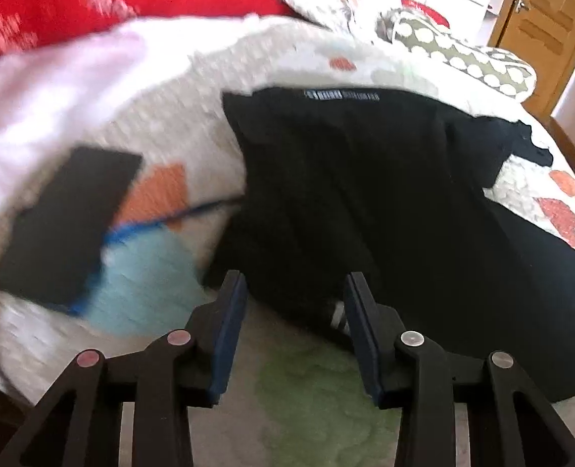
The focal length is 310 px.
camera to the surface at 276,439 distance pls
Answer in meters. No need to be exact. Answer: About 0.13 m.
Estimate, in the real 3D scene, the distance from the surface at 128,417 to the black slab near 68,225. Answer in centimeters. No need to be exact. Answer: Best guess: 13 cm.
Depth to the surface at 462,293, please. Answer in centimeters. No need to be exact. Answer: Somewhere near 19 cm.
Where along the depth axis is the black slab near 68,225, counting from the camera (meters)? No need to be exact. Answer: I'd say 0.17 m.
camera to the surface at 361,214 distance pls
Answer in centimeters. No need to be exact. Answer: Maybe 22 cm.
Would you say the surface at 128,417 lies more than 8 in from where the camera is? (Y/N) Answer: N
